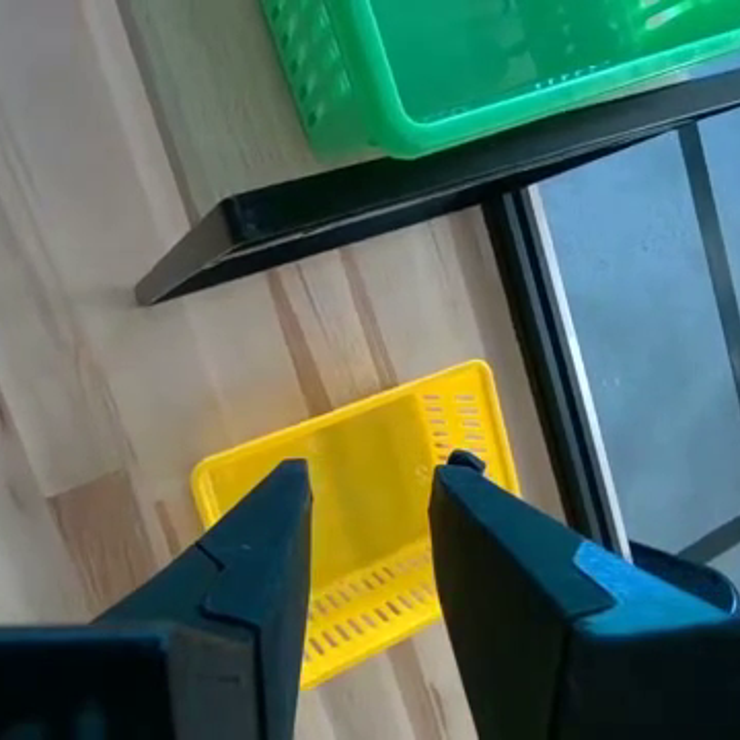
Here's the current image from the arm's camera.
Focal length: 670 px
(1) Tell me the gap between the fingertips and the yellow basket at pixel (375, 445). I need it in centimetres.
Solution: 25.9 centimetres
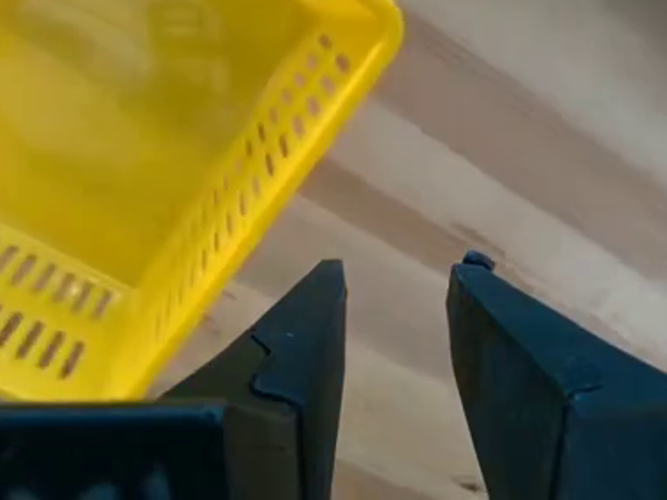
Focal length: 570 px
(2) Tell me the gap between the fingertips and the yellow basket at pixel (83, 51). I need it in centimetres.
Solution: 13.6 centimetres
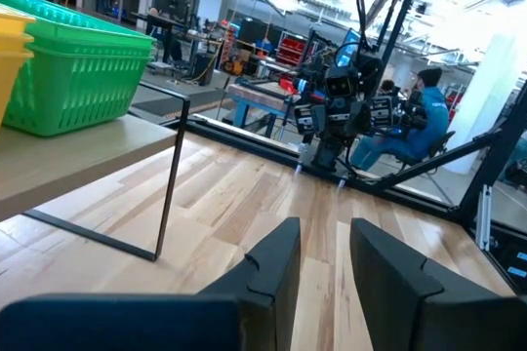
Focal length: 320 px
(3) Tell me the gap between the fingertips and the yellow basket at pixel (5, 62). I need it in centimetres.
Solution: 16.1 centimetres
